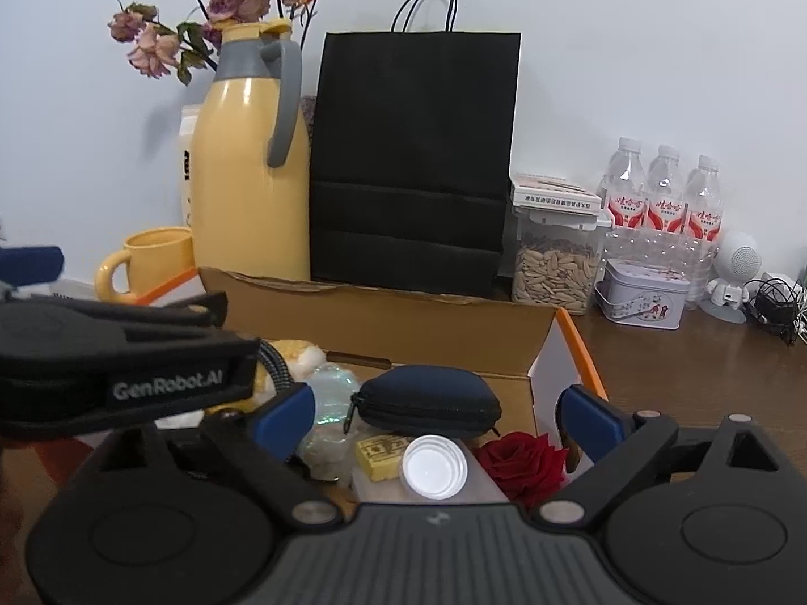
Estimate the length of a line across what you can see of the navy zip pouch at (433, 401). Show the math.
Physical size ≈ 7.0 cm
Edge pixels: (351, 398), (499, 404)
Apparent size = √((499 − 351)² + (404 − 398)²) = 148 px
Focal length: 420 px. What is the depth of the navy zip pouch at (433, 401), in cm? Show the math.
Depth = focal length × physical size ÷ apparent size = 420 × 7.0 ÷ 148 = 19.9 cm
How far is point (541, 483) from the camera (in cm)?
20.2
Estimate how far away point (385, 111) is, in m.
0.475
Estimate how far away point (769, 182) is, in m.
0.503
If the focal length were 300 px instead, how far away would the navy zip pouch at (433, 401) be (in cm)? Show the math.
Depth = focal length × physical size ÷ apparent size = 300 × 7.0 ÷ 148 = 14.2 cm
